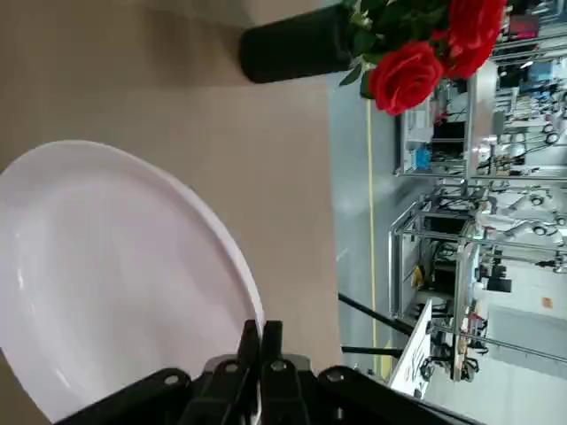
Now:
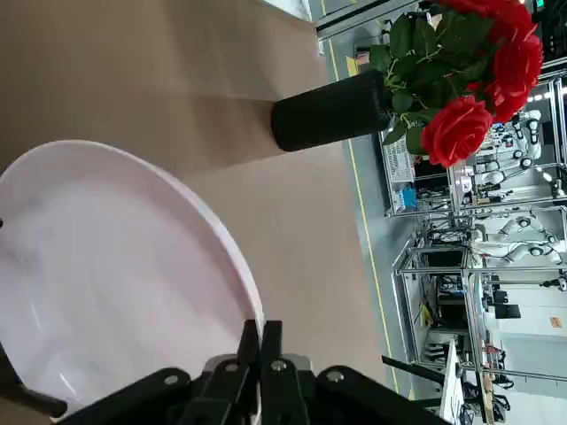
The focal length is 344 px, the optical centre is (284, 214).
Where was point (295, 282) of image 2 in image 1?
[246, 210]
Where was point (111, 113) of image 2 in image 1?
[48, 13]
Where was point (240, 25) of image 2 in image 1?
out of view
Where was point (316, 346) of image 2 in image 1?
[262, 272]
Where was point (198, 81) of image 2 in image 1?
out of view
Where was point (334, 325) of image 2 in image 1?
[286, 258]
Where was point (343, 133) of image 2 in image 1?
[304, 69]
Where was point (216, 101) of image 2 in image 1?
[175, 19]
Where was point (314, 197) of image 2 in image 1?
[283, 134]
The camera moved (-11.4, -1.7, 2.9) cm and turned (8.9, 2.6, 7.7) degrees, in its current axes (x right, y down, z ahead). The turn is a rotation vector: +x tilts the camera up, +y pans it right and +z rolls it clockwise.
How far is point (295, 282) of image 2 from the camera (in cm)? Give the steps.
Match in image 1: (246, 210)
Lens distortion: small
Without the rotation = (246, 210) rotated by (-8.9, -2.6, -7.7) degrees = (233, 270)
Parallax in x = 233 - 295 = -62 px
Pixels from centre = 233 - 284 = -51 px
Depth = (focal length × move right - pixels from centre × move ahead) / parallax = (344 × (-11.4) - (-51) × 2.9) / (-62) = (-3921.6 - (-147.9)) / (-62) = -3773.7 / (-62) = 60.9 cm
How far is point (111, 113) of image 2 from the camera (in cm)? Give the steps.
Match in image 1: (48, 13)
Lens distortion: small
Without the rotation = (48, 13) rotated by (-8.9, -2.6, -7.7) degrees = (21, 106)
Parallax in x = 21 - 111 = -90 px
Pixels from centre = 21 - 284 = -263 px
Depth = (focal length × move right - pixels from centre × move ahead) / parallax = (344 × (-11.4) - (-263) × 2.9) / (-90) = (-3921.6 - (-762.7)) / (-90) = -3158.9 / (-90) = 35.1 cm
